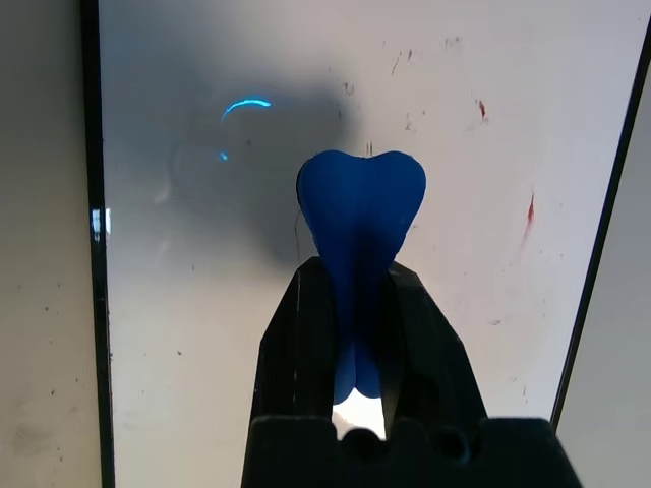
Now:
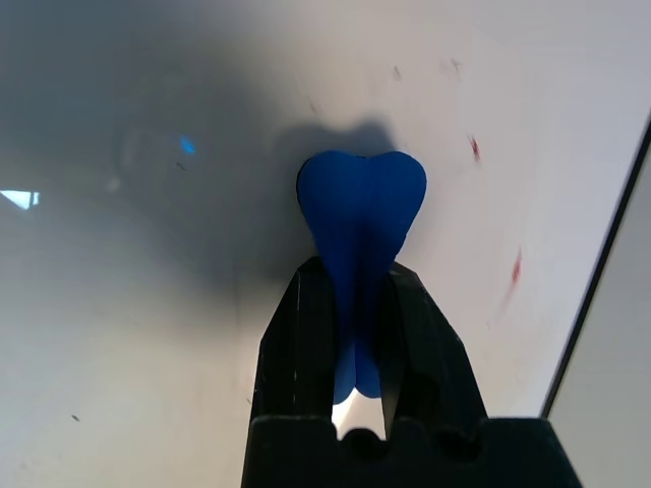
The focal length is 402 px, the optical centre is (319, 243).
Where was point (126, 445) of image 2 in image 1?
[218, 385]
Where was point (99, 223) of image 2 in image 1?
[193, 209]
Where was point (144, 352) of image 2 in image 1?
[229, 308]
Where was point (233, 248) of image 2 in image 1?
[291, 222]
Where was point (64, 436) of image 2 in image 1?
[172, 378]
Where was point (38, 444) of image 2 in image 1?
[154, 384]
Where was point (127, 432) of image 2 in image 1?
[218, 374]
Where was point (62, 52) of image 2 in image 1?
[166, 88]
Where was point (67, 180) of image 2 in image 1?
[171, 179]
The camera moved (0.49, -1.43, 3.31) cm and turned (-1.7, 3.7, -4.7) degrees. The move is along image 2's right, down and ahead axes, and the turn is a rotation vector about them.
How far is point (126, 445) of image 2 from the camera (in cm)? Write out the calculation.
In image 1: (218, 385)
Lens distortion: small
With the camera's turn undone = (218, 385) rotated by (1.7, -3.7, 4.7) degrees = (180, 364)
Disparity in y = 364 - 445 = -81 px
Pixels from centre = 364 - 243 = 121 px
Depth = (focal length × move down - pixels from centre × move ahead) / disparity = (402 × (-1.43) - 121 × 3.31) / (-81) = (-574.86 - 400.51) / (-81) = -975.37 / (-81) = 12.0 cm
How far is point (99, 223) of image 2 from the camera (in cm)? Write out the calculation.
In image 1: (193, 209)
Lens distortion: small
With the camera's turn undone = (193, 209) rotated by (1.7, -3.7, 4.7) degrees = (167, 184)
Disparity in x = 167 - 99 = 68 px
Pixels from centre = 167 - 319 = -152 px
Depth = (focal length × move right - pixels from centre × move ahead) / disparity = (402 × 0.49 - (-152) × 3.31) / 68 = (196.98 - (-503.12)) / 68 = 700.1 / 68 = 10.3 cm
